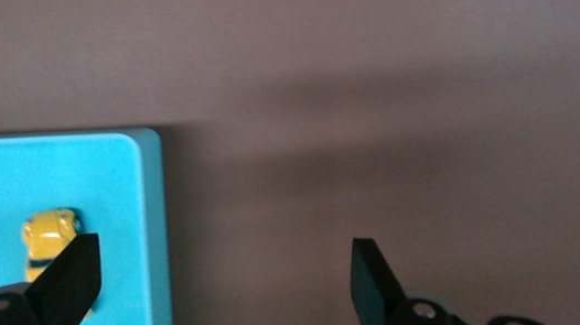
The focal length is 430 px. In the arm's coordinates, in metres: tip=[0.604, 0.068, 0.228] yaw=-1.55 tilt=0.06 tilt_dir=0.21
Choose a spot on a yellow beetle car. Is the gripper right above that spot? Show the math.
Yellow beetle car: pixel (50, 230)
Spot straight below the gripper: (246, 162)
Error right in the picture ≈ -0.173 m
Error up in the picture ≈ -0.054 m
Picture right, in the arm's axes = (cos(yaw), sin(yaw)) = (cos(-1.55), sin(-1.55)) = (0.021, -1.000)
Picture up, in the arm's axes = (-sin(yaw), cos(yaw)) = (1.000, 0.021)
Move = error right · picture right + error up · picture up = -0.173 · (0.021, -1.000) + (-0.054) · (1.000, 0.021) = (-0.058, 0.172) m
Target = tip + move = (0.604, 0.068) + (-0.058, 0.172) = (0.546, 0.240) m
Length of the move = √((-0.058)² + 0.172²) = 0.182 m
Lined up (within 0.02 m)? 0.182 ≥ 0.02, so no
